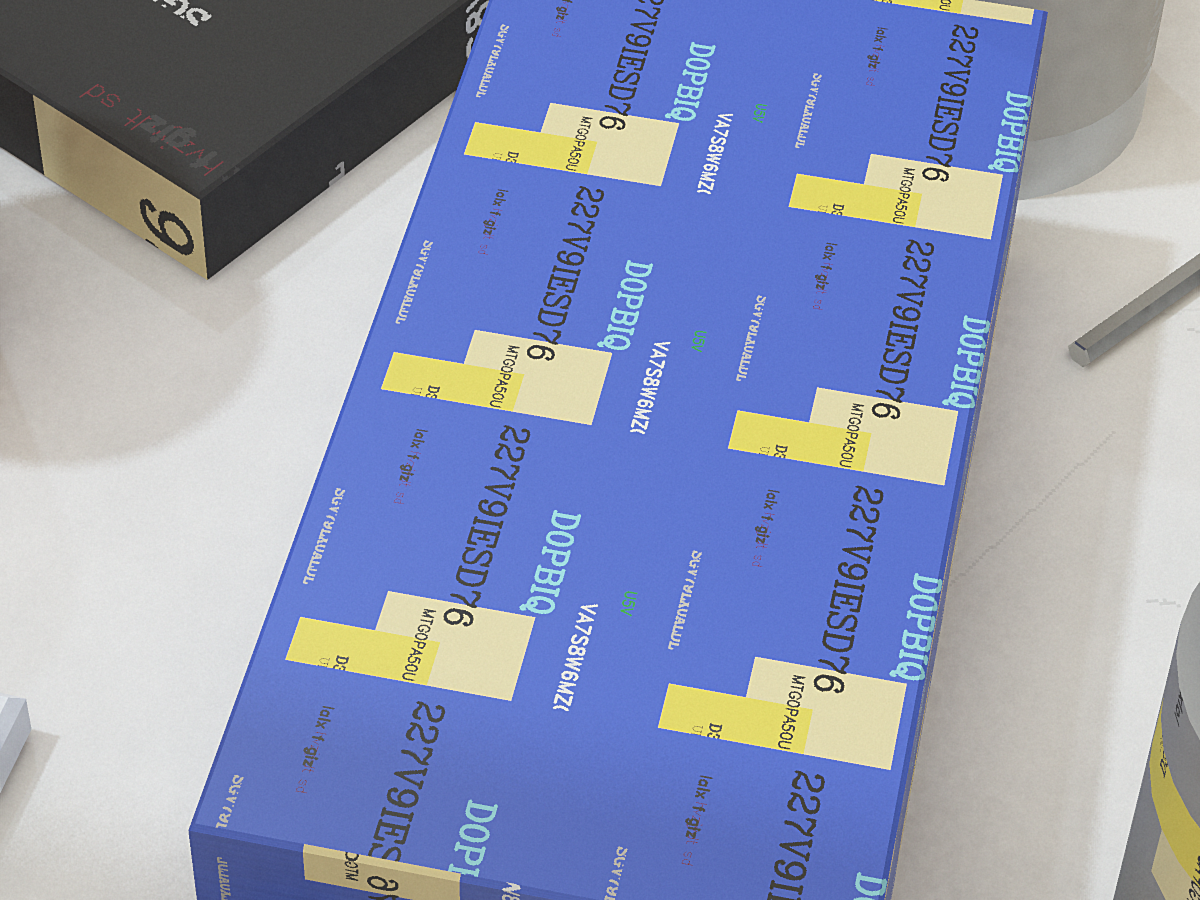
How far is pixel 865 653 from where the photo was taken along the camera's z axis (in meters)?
0.464

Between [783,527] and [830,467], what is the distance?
0.014 meters

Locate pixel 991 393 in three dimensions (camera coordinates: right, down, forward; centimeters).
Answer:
(7.0, -1.0, 58.0)

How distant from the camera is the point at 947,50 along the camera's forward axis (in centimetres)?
55.2

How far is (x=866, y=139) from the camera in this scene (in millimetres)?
536

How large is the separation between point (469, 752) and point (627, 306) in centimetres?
9.0

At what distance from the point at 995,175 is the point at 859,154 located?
0.073 ft

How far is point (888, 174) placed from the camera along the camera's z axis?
53.1 centimetres

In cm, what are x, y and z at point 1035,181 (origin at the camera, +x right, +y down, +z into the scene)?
(8.2, -5.0, 61.1)

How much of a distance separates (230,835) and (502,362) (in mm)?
95

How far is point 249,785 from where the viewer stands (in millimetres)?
446

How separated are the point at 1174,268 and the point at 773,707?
18.0 cm

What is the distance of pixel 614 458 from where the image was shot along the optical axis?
48.8 centimetres

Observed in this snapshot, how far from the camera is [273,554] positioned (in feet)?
1.810

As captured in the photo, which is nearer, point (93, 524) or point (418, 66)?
point (93, 524)

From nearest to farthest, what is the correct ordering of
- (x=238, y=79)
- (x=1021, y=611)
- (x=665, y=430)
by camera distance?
(x=665, y=430)
(x=1021, y=611)
(x=238, y=79)

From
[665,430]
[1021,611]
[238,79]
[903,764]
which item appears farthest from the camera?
[238,79]

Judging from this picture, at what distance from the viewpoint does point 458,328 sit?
50.5 cm

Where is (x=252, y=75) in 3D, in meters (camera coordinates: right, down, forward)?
(-0.064, -0.069, 0.600)

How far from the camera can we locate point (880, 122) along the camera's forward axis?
53.9 centimetres

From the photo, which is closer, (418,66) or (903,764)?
(903,764)

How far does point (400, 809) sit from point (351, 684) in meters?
0.023
